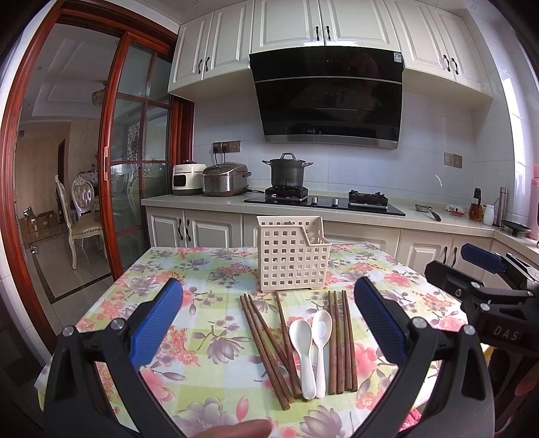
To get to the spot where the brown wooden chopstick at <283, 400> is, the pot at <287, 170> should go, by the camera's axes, 8.4 centimeters to the left, 48.4 centimeters down and 93.3 centimeters back.
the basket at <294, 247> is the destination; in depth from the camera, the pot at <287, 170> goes closer
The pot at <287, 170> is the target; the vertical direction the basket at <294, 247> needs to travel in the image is up.
